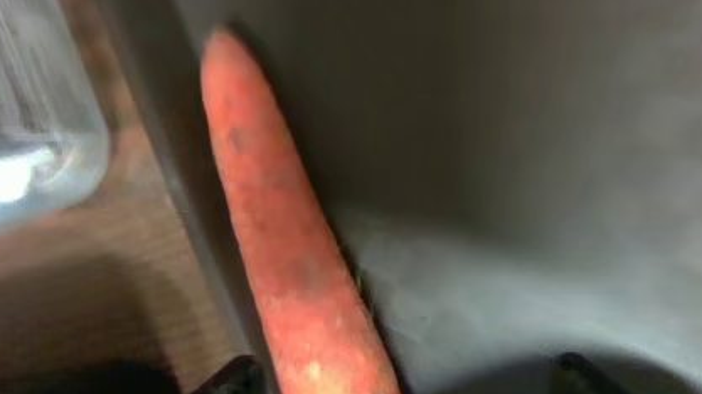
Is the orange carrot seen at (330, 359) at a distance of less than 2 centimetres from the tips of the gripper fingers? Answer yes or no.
no
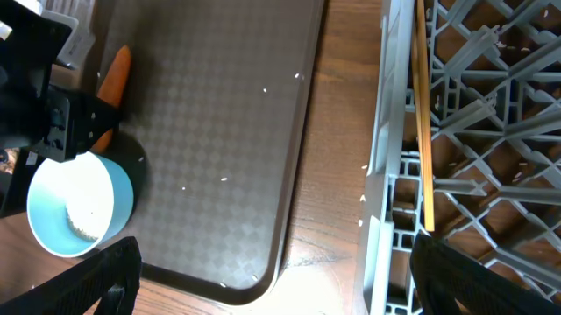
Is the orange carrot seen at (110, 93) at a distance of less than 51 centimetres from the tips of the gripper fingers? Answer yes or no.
yes
